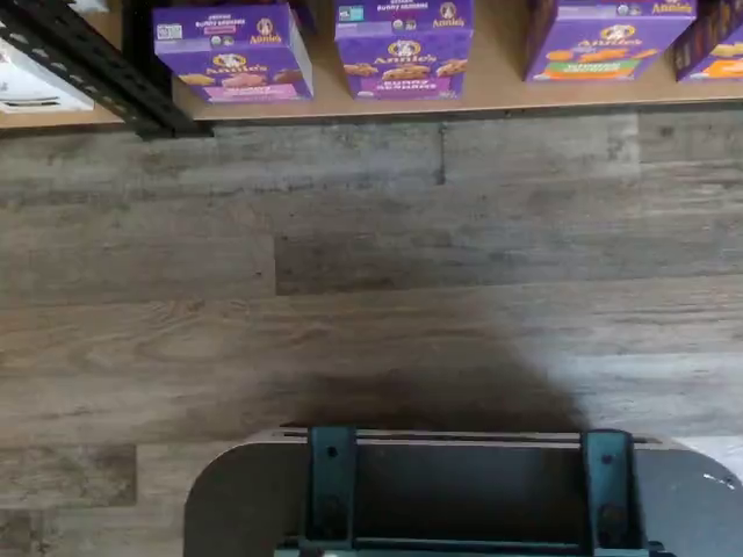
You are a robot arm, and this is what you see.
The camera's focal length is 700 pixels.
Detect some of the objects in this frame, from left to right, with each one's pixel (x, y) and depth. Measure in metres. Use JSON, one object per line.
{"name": "white box", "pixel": [26, 86], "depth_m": 0.817}
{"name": "purple snack box", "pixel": [225, 53], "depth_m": 0.721}
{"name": "purple snack box", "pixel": [388, 49], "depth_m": 0.731}
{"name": "purple snack box", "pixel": [570, 40], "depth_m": 0.753}
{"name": "purple snack box", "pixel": [712, 49], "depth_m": 0.790}

